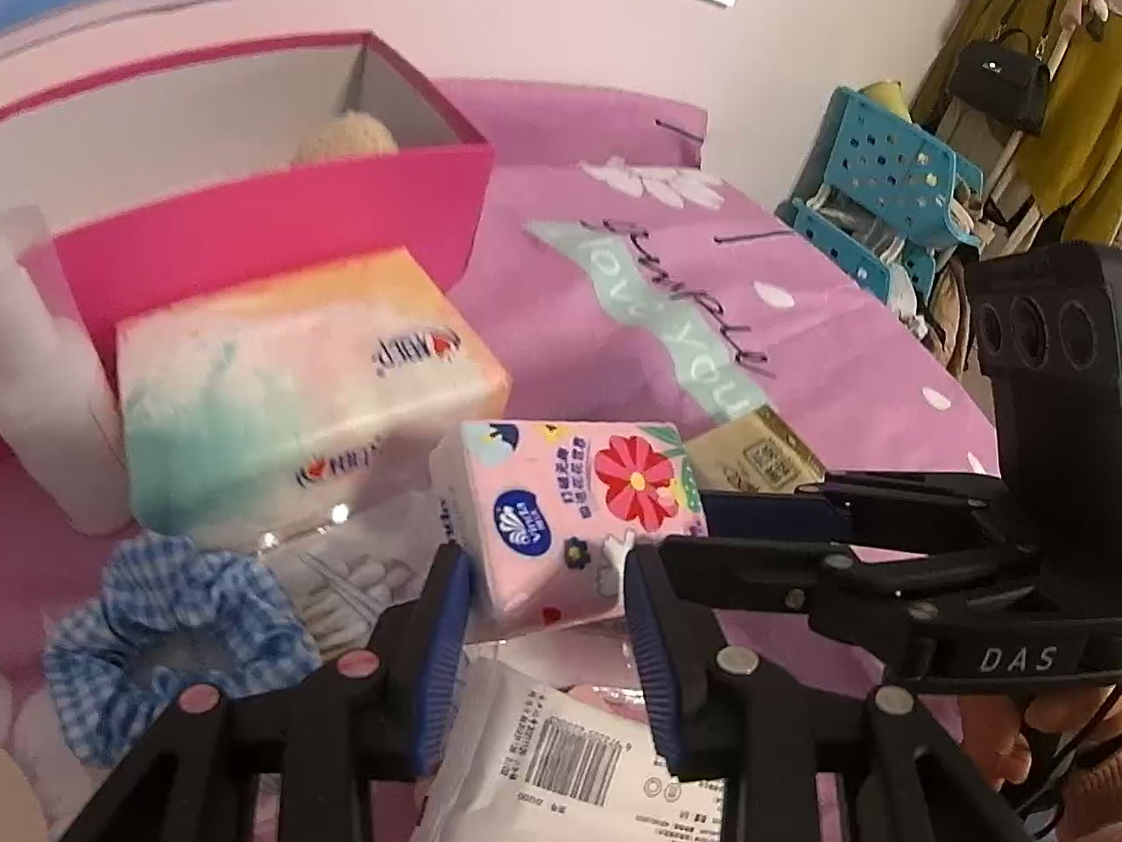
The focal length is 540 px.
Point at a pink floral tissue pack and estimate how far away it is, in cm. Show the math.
Location: (581, 514)
Endpoints: (555, 420), (593, 621)
Span in the image = sqrt((593 - 555)^2 + (621 - 420)^2) = 205 px
Physical span: about 5.3 cm
Distance from the camera = focal length * physical span / span in the image = 540 * 5.3 / 205 = 14.0 cm
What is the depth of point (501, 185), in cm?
35.7
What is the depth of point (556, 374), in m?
0.25
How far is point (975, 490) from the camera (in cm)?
14.3
